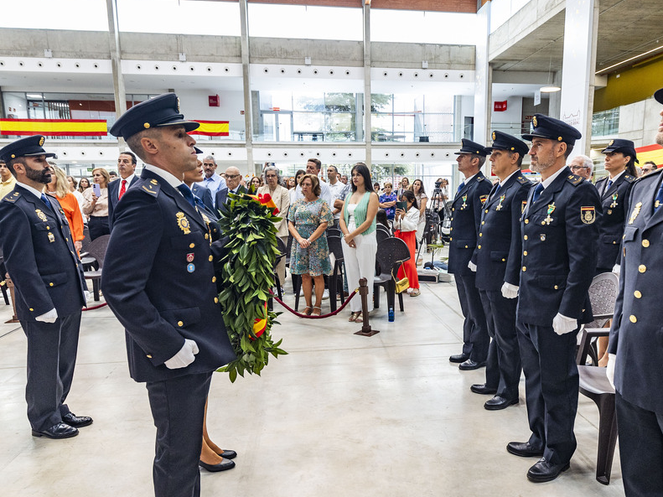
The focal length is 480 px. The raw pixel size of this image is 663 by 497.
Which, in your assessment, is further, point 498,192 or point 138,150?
point 498,192

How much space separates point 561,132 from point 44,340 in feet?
11.9

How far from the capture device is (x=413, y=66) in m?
19.6

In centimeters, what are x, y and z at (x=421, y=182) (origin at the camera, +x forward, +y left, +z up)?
(1176, -226, 163)

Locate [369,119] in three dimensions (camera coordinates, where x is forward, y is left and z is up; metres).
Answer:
(20.02, -1.64, 5.35)

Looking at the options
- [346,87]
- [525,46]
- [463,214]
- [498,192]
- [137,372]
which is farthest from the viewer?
[346,87]

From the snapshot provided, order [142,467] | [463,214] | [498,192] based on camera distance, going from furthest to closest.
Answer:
[463,214] > [498,192] > [142,467]

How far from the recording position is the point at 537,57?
1754 centimetres

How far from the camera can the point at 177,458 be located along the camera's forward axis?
2015 millimetres

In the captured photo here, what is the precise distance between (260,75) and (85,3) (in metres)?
6.72

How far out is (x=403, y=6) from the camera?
19446mm

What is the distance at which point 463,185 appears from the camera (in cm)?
439

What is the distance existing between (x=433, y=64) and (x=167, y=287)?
19907 millimetres

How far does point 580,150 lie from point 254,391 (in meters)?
9.82

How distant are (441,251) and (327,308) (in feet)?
22.2

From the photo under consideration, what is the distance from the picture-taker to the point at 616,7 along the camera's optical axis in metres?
12.1

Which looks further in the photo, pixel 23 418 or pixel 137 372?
pixel 23 418

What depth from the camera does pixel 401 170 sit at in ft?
78.4

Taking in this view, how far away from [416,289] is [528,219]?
4926 millimetres

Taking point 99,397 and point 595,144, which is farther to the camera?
point 595,144

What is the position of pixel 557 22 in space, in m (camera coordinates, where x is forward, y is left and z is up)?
(13.56, -6.61, 6.57)

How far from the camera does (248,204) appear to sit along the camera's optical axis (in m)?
2.43

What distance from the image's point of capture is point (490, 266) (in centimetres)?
350
